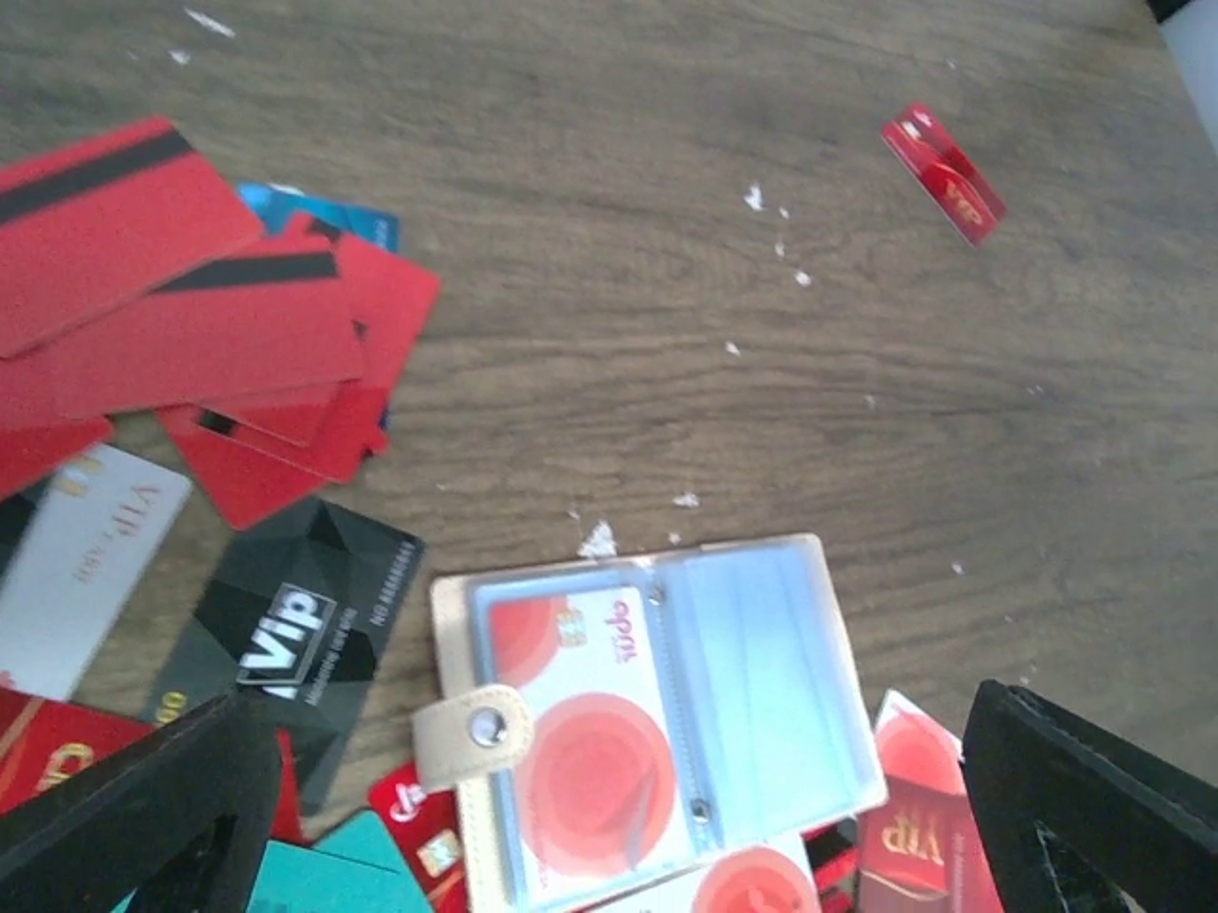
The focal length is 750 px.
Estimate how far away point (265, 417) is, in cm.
23.0
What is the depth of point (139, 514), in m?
0.209
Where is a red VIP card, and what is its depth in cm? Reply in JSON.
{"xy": [117, 213], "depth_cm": 23.1}
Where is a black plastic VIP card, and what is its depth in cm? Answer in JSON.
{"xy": [297, 609], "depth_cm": 21.9}
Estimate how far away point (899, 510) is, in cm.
33.4
